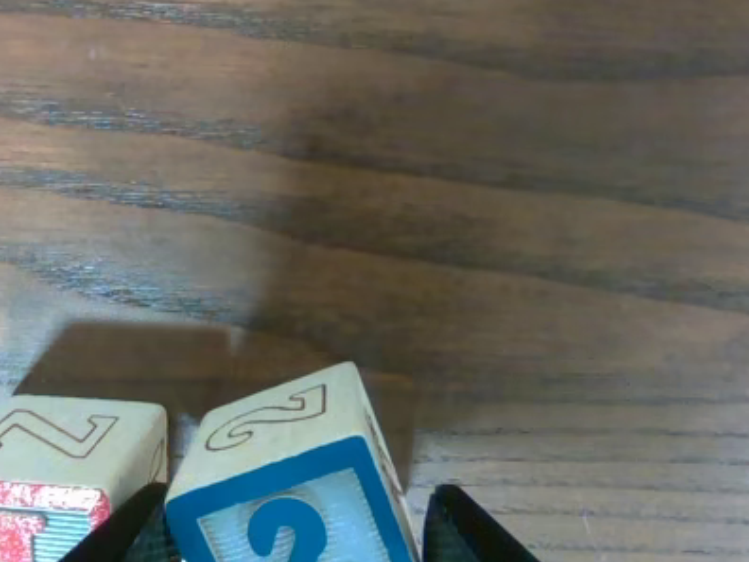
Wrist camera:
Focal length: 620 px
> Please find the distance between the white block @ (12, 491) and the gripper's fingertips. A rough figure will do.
~4 cm.
